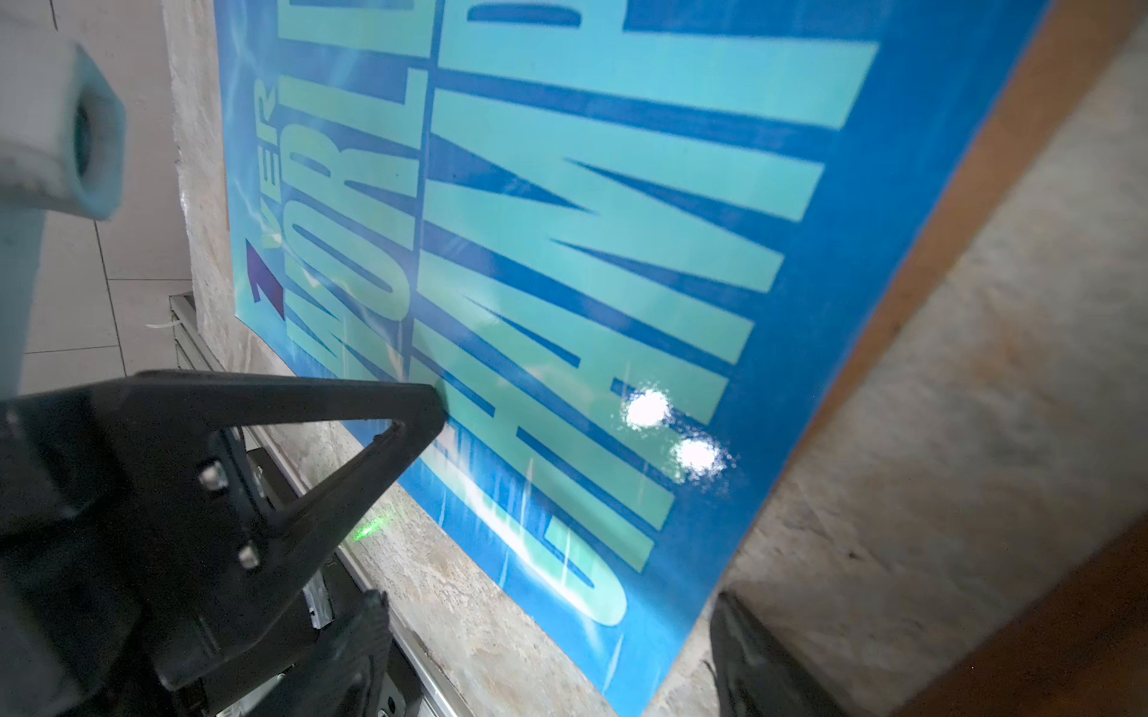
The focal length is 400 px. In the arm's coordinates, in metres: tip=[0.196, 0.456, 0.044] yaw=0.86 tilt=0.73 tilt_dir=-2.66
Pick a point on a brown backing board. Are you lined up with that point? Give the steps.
Brown backing board: pixel (994, 156)
Spot straight below the gripper: (604, 563)
Offset right in the image ≈ 0.061 m
Offset up in the image ≈ 0.087 m
Image right, in the arm's axes = (cos(yaw), sin(yaw)) = (cos(0.86), sin(0.86)) = (0.652, 0.758)
Image up, in the arm's axes = (-sin(yaw), cos(yaw)) = (-0.758, 0.652)
Move = offset right · image right + offset up · image up = 0.061 · (0.652, 0.758) + 0.087 · (-0.758, 0.652) = (-0.026, 0.103) m
Target = tip + move = (0.196, 0.456) + (-0.026, 0.103) = (0.170, 0.559) m
Distance to move = √((-0.026)² + 0.103²) = 0.106 m
Lined up (within 0.02 m)? 0.106 ≥ 0.02, so no
